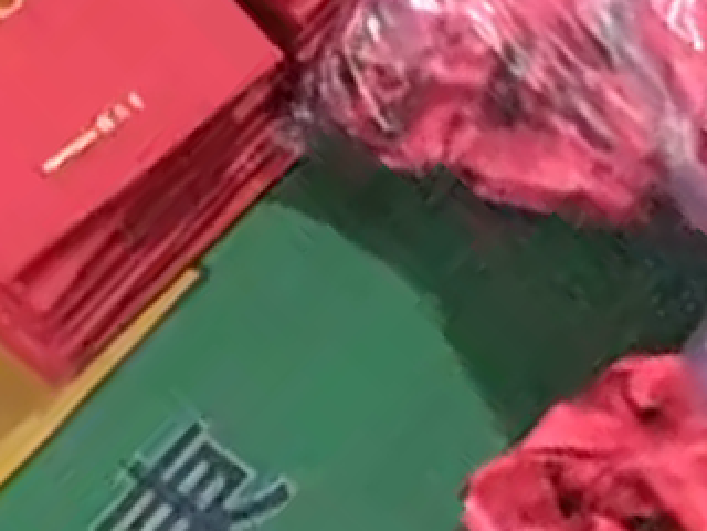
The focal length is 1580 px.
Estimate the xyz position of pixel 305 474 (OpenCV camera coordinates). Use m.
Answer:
(-0.019, 0.082, 0.621)

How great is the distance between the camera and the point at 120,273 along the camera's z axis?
1.866 ft

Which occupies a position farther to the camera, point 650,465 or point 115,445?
point 115,445

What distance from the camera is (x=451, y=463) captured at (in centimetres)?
62.0

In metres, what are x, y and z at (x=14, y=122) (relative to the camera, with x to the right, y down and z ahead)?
(-0.118, -0.050, 0.551)

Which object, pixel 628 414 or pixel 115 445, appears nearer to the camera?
pixel 628 414

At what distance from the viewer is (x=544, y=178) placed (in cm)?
56.2

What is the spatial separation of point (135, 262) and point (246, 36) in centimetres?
9.0

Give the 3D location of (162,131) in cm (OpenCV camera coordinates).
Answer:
(-6.8, -4.7, 56.1)

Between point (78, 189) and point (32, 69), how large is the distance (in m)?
0.04

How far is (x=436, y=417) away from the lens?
621mm

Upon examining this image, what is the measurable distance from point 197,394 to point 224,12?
153mm

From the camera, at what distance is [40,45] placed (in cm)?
55.4

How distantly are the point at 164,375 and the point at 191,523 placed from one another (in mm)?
84

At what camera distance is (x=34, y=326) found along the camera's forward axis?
0.56 metres

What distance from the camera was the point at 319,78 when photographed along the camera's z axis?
0.58 meters

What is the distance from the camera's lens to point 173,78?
1.843 feet

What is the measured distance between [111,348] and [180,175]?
6.9cm

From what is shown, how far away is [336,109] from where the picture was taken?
0.58m

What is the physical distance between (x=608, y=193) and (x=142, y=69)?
0.560ft
